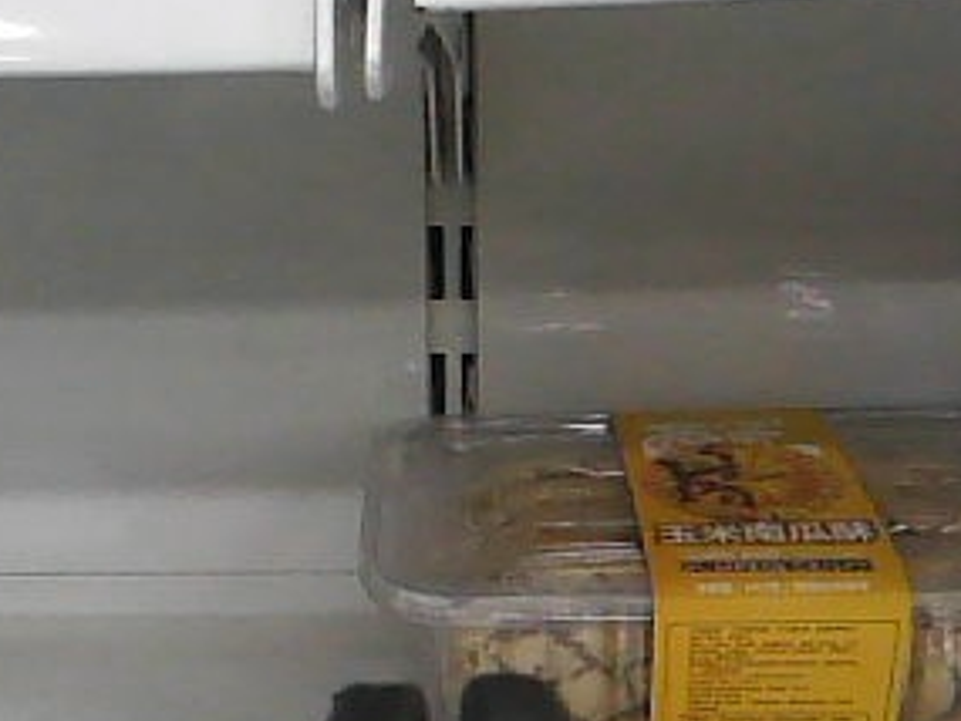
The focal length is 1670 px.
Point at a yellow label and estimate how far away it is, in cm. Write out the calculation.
Location: (756, 611)
Endpoints: (652, 622), (911, 603)
Size in pixels = sqrt((911 - 652)**2 + (622 - 603)**2) = 260 px
Actual size ~ 7.3 cm
Distance = focal length * actual size / size in pixels = 1670 * 7.3 / 260 = 46.9 cm
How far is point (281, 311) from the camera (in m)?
0.623
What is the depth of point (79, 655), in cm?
63.7
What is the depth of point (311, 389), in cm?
63.2
